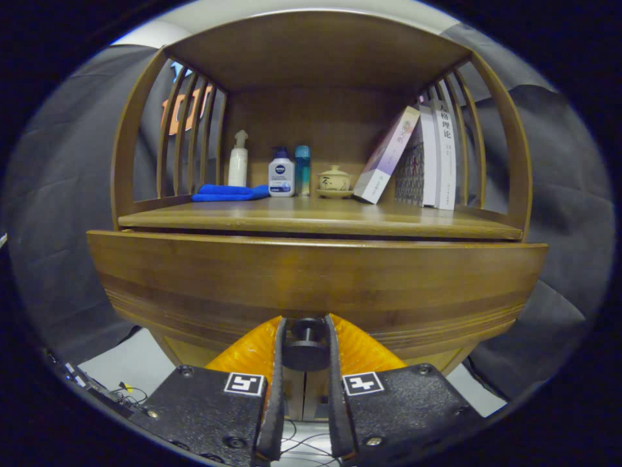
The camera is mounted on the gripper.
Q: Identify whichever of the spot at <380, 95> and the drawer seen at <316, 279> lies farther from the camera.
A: The spot at <380, 95>.
